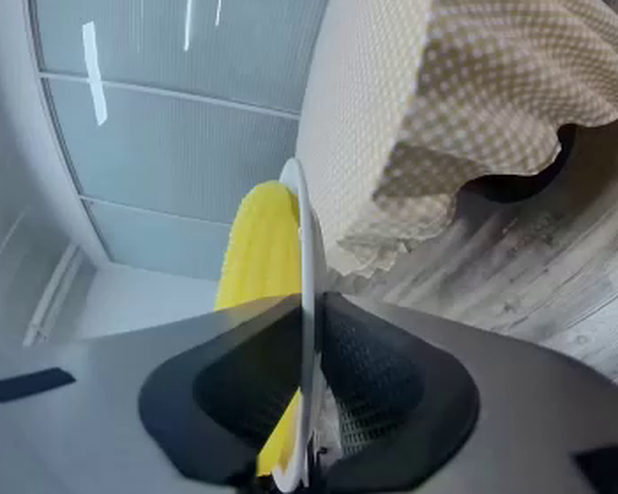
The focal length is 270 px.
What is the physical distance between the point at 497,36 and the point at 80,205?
9.238ft

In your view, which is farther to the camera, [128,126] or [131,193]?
[131,193]

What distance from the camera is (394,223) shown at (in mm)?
376

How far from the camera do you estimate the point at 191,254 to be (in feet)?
8.42

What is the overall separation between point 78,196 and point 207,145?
138.7cm

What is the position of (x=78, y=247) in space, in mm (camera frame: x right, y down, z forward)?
(-2509, 170, 2489)

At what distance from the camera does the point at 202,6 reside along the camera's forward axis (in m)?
0.83

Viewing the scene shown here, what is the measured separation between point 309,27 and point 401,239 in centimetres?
112.9

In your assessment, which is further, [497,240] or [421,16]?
[497,240]

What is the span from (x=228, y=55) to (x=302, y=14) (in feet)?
1.39

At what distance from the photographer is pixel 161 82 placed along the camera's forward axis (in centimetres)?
114.2

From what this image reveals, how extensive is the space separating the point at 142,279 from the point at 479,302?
3.10 m

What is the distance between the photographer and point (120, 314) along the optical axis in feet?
8.55

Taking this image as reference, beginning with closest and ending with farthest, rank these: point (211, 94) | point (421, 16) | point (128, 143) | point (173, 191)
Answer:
point (421, 16), point (211, 94), point (128, 143), point (173, 191)

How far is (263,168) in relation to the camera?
1683 millimetres

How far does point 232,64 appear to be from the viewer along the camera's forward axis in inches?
43.01

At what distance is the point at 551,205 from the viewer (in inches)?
26.38

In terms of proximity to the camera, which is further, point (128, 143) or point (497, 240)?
point (128, 143)

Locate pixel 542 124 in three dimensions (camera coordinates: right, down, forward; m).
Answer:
(0.313, -0.139, 0.257)

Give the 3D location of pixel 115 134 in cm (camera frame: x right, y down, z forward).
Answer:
(-126.5, -64.2, 139.9)

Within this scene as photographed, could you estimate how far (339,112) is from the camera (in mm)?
533

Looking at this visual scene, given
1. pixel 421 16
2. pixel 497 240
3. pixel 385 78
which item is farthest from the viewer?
pixel 497 240

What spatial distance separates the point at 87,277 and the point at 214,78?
279.6 centimetres
